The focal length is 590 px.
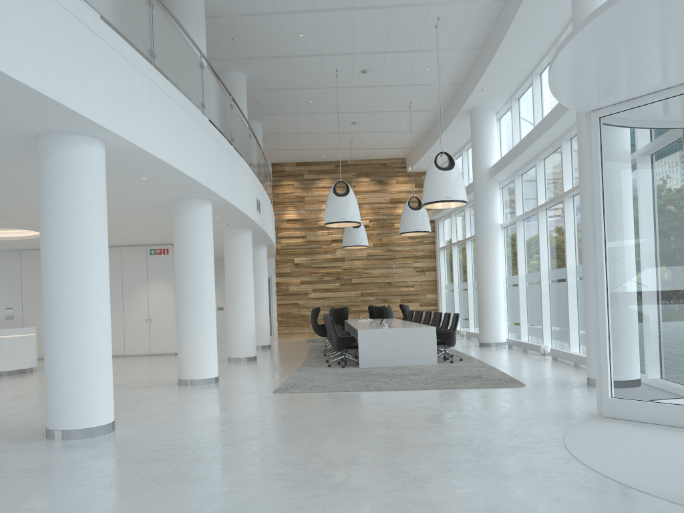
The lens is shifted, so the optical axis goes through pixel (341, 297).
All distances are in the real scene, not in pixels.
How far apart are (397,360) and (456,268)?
1015cm

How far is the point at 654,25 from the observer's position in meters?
4.14

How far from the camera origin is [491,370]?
1016 cm

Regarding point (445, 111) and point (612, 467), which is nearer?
point (612, 467)

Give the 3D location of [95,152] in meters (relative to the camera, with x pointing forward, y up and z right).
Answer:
(6.16, 1.51, -2.56)

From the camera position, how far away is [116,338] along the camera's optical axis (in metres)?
16.4

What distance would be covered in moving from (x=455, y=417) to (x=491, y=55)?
883cm

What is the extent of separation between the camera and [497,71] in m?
12.8

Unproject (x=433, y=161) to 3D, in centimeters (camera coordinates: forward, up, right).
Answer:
(1144, 263, 176)

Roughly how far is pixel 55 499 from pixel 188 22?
829cm

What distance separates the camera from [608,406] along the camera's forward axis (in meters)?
5.97

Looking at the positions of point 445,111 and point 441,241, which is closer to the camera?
point 445,111

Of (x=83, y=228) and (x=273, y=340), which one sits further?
(x=273, y=340)

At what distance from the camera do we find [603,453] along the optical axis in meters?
4.65

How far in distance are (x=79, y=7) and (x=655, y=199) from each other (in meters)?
5.69

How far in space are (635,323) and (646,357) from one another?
1.09 feet

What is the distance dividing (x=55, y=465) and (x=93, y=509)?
1.42 m

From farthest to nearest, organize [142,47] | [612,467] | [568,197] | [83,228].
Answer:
[568,197], [142,47], [83,228], [612,467]

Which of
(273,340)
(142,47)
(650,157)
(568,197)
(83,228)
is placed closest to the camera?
(650,157)

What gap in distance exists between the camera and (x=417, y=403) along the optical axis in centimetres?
725

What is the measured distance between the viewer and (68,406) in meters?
5.94

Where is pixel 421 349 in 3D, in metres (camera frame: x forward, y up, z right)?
(11.32, -1.00, 1.53)

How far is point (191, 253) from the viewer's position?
9750mm
